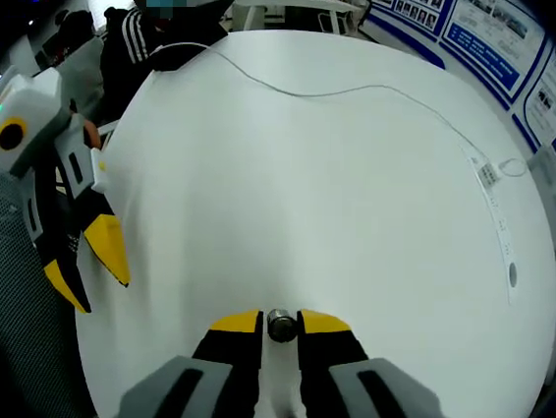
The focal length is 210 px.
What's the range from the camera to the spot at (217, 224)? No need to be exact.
173 millimeters.
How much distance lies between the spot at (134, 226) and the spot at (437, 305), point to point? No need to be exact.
311 millimeters.
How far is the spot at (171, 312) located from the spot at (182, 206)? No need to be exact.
96 millimeters.
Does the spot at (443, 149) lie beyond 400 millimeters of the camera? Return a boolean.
False
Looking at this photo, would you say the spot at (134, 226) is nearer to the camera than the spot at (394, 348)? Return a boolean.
False
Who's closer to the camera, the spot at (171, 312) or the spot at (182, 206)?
The spot at (171, 312).
